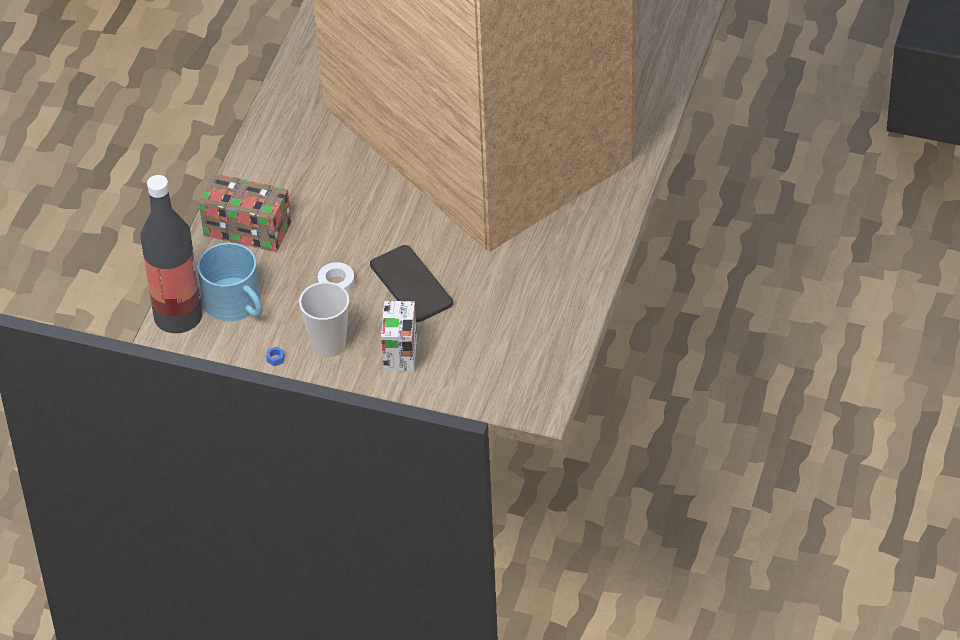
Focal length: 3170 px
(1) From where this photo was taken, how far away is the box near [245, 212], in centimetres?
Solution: About 496 cm.
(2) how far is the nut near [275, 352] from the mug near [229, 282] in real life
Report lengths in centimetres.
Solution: About 17 cm.
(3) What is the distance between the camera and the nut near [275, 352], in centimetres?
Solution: About 487 cm.
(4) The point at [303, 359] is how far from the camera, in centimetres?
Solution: About 486 cm.
